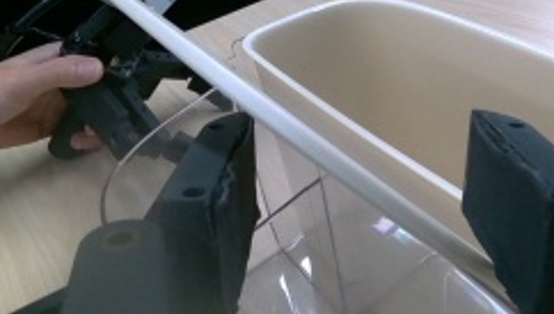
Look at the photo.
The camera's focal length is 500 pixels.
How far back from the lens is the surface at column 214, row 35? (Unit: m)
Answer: ~0.559 metres.
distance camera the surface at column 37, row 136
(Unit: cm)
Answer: ~41.2 centimetres.
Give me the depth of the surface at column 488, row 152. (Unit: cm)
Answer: ~8.8 centimetres.
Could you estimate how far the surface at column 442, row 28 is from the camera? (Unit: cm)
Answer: ~20.7 centimetres.
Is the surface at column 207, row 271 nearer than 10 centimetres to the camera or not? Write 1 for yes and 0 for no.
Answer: 1
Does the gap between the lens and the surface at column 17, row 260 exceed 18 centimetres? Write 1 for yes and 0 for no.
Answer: 1
